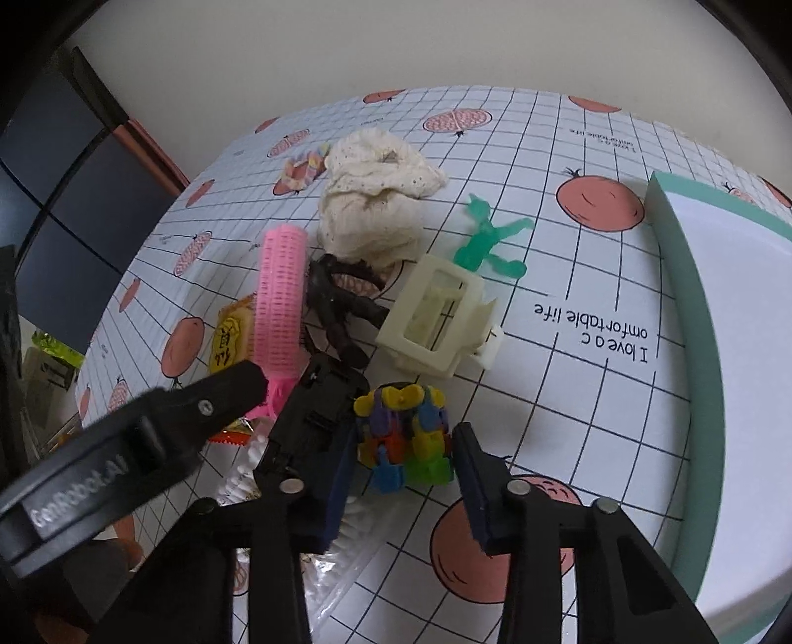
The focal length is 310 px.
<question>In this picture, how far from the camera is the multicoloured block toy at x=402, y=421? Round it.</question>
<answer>4 inches</answer>
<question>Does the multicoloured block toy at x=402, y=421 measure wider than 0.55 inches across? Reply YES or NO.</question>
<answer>YES</answer>
